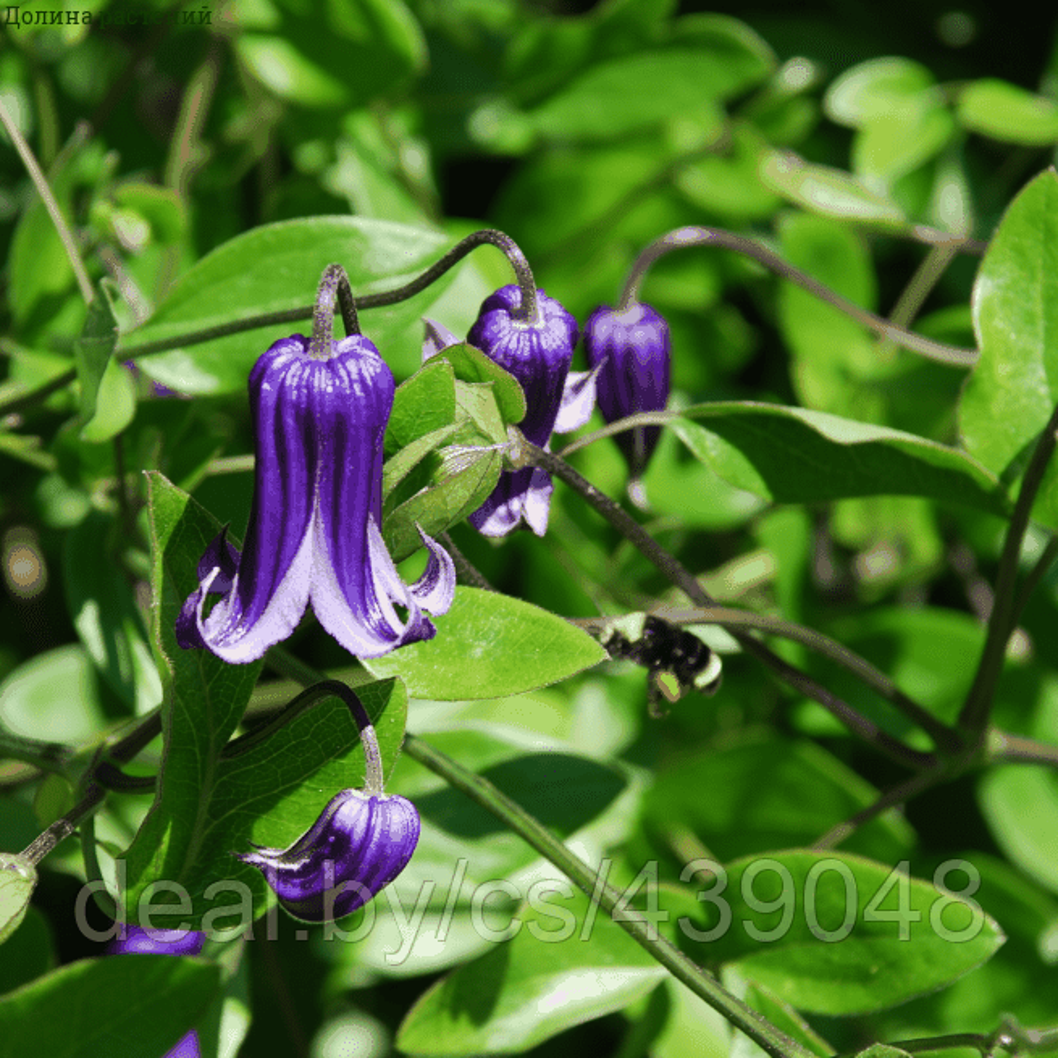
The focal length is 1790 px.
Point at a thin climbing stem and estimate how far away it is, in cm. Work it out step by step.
Location: (798, 278)
Endpoints: (653, 243), (976, 352)
Apparent span = √((976 - 653)² + (352 - 243)²) = 341 px
True span ≈ 5.2 cm
Distance = focal length · true span / apparent span = 1790 · 5.2 / 341 = 27.3 cm
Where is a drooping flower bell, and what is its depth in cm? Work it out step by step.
Location: (315, 512)
Endpoints: (283, 638), (335, 267)
Apparent span = √((335 - 283)² + (638 - 267)²) = 375 px
True span ≈ 4.0 cm
Distance = focal length · true span / apparent span = 1790 · 4.0 / 375 = 19.1 cm
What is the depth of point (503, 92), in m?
0.353
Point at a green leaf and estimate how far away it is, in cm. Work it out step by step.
Location: (186, 700)
Endpoints: (189, 496), (196, 910)
Apparent span = √((196 - 189)² + (910 - 496)²) = 414 px
True span ≈ 4.5 cm
Distance = focal length · true span / apparent span = 1790 · 4.5 / 414 = 19.5 cm
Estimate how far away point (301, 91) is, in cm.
31.5
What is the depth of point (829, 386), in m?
0.331
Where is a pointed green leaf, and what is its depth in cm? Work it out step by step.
Location: (283, 288)
Endpoints: (125, 349), (445, 236)
Apparent span = √((445 - 125)² + (349 - 236)²) = 339 px
True span ≈ 4.6 cm
Distance = focal length · true span / apparent span = 1790 · 4.6 / 339 = 24.3 cm
